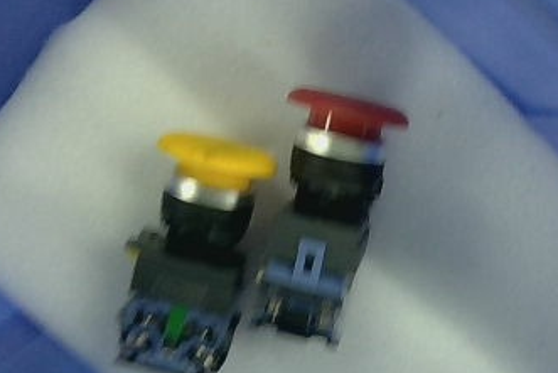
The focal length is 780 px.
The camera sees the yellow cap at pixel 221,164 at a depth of 0.236 meters.
